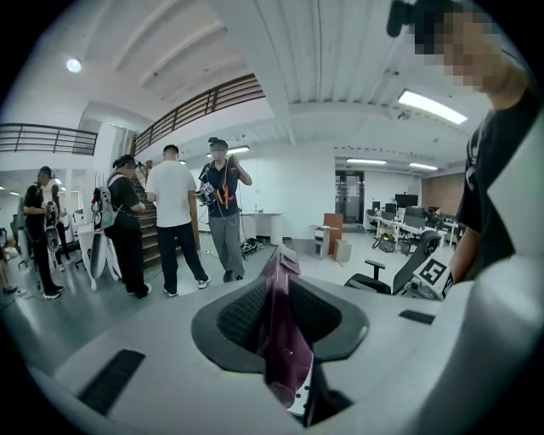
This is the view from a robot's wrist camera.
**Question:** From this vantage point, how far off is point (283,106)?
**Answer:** Close to 146.3 centimetres.

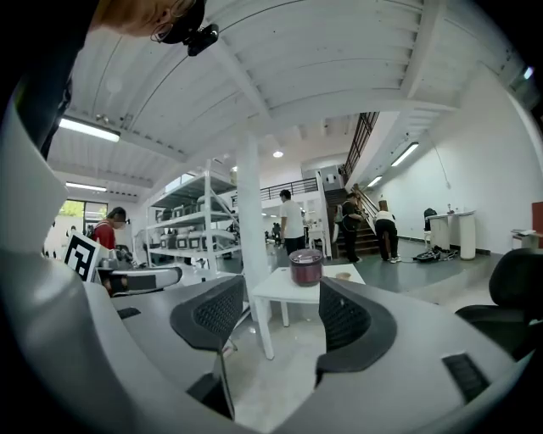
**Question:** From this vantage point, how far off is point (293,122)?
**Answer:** Close to 156.2 centimetres.

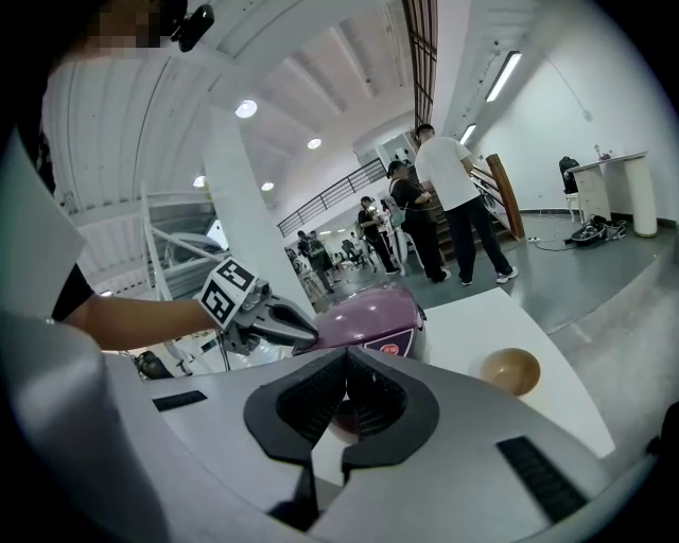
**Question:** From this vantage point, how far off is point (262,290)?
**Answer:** Close to 25.2 centimetres.

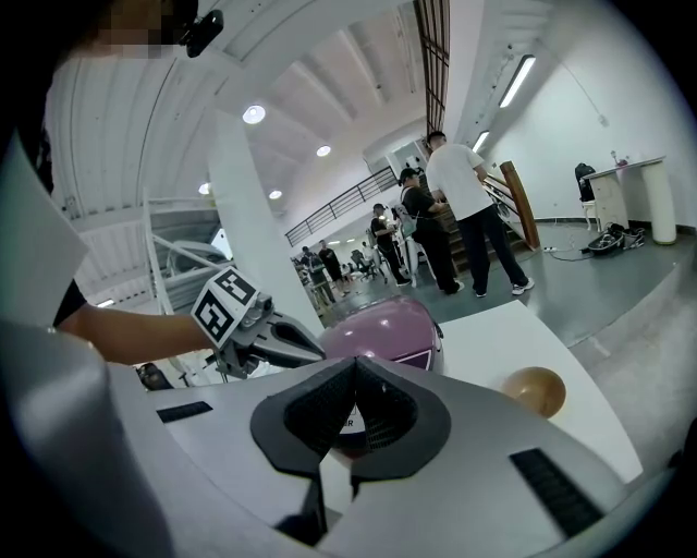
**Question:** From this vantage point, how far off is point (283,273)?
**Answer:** Close to 94.0 centimetres.

